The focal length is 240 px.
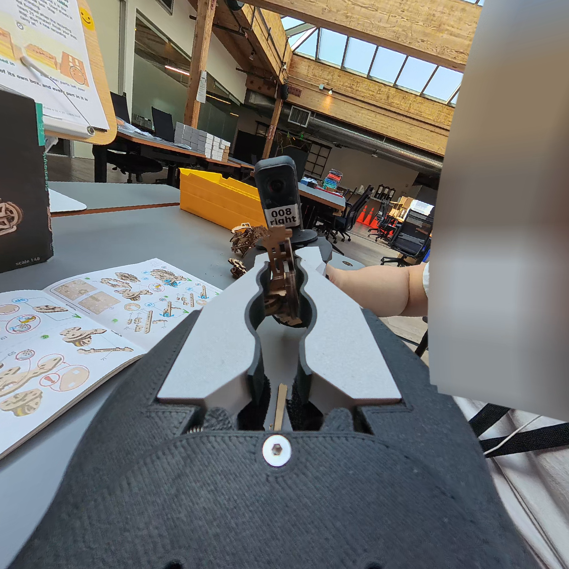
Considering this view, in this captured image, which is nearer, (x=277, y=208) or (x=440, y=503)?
(x=440, y=503)

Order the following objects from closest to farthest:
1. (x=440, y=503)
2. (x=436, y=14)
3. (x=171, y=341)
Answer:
(x=440, y=503)
(x=171, y=341)
(x=436, y=14)

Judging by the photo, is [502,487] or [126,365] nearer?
[126,365]

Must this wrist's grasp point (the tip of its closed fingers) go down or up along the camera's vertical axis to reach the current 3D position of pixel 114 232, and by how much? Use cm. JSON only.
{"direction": "up", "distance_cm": 7.6}

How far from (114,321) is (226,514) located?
256 mm

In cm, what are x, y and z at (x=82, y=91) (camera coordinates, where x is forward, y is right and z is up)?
(38.8, -32.8, 31.3)

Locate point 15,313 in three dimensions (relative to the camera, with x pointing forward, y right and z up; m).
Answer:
(0.204, -0.230, -0.024)

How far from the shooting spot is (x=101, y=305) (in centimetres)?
25.1

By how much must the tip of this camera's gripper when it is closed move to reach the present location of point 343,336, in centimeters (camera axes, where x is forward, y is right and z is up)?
(-7.0, 2.1, -3.2)

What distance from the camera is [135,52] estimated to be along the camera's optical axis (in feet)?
13.922

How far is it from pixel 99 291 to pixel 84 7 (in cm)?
48.1

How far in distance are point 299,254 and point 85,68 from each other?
1.627 feet

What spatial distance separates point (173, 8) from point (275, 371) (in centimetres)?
691.6

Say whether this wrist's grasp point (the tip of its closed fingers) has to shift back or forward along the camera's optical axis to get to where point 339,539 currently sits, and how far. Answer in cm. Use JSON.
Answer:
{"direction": "back", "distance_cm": 11.3}

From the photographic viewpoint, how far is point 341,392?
6.5cm

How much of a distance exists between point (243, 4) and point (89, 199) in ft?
17.864

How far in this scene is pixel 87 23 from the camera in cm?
39.0

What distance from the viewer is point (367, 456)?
0.049m

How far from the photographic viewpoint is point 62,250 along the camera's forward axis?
321mm

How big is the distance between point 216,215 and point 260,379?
61.7 centimetres

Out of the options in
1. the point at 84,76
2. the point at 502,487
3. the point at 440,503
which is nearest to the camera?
the point at 440,503

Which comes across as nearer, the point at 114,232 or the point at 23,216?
the point at 23,216

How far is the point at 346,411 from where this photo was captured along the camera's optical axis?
0.198ft

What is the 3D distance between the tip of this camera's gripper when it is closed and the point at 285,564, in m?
0.129

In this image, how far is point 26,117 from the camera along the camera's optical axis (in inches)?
8.64

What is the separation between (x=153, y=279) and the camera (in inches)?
12.96

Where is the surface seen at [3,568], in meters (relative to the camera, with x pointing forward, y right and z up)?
(0.106, -0.125, -0.126)
